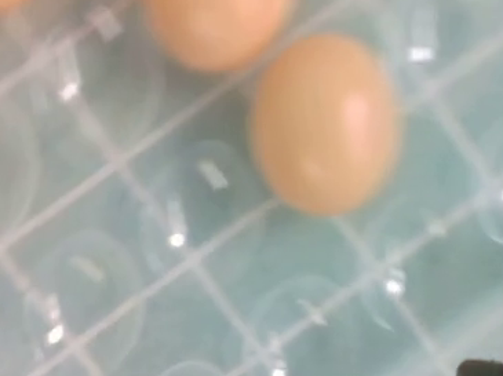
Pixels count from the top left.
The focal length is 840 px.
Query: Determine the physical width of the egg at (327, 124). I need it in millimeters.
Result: 45 mm
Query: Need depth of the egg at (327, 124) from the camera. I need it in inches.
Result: 9.0 in
